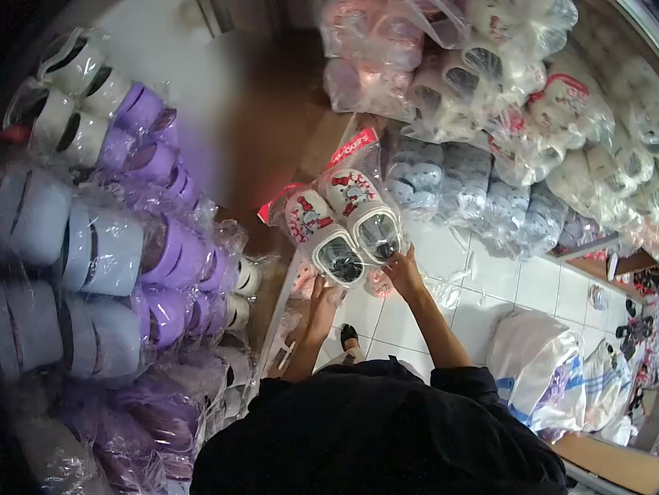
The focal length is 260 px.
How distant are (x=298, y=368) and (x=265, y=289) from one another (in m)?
0.187

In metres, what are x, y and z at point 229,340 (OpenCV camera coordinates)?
(-0.197, 0.177, 0.440)

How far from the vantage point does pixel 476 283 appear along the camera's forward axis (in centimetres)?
121.9

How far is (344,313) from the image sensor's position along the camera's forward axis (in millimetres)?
1269

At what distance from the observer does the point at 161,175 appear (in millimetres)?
379

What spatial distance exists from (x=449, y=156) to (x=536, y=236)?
55.9 cm

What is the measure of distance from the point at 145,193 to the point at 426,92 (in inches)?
24.45

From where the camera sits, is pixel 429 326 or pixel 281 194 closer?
pixel 429 326

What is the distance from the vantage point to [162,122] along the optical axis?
0.350 m

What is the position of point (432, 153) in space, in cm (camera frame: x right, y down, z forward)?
(43.4, -40.4, 96.8)

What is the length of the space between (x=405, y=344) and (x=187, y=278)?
1.153 meters

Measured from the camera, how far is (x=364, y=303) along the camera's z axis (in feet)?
4.174

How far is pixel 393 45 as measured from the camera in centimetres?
37.1

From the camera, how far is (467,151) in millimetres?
931

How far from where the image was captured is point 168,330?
24.8 cm

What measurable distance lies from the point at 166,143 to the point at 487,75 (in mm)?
637

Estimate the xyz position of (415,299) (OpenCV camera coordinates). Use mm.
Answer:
(160, 98, 453)

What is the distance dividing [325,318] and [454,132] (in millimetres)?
556

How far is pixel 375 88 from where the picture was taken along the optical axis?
0.518 m
